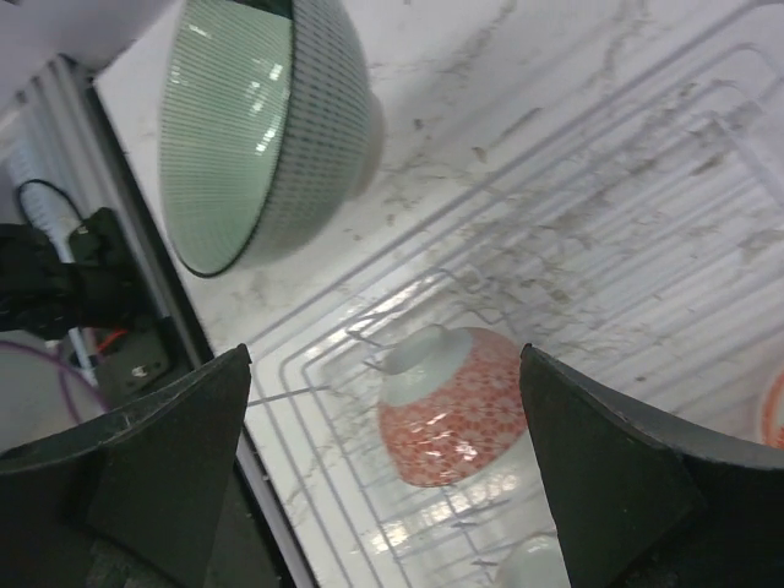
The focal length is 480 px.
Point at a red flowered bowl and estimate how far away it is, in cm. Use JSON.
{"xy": [459, 397], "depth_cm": 26.3}
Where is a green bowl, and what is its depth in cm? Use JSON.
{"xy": [251, 123], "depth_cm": 19.1}
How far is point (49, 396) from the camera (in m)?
0.538
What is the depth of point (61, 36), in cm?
55.6
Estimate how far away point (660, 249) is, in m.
0.343
